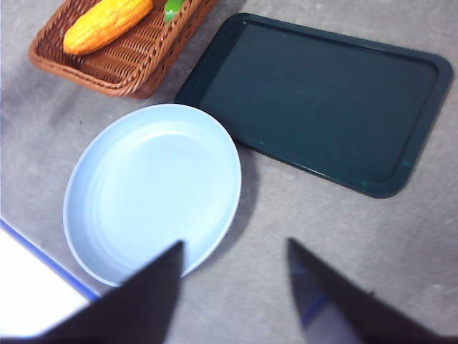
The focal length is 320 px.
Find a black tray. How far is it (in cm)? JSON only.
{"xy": [339, 107], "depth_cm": 33.2}
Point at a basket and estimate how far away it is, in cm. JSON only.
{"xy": [136, 73], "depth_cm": 35.3}
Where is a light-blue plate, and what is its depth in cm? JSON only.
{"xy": [156, 180], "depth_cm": 36.8}
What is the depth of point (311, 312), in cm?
9.1
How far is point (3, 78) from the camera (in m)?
0.524
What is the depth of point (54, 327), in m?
0.069
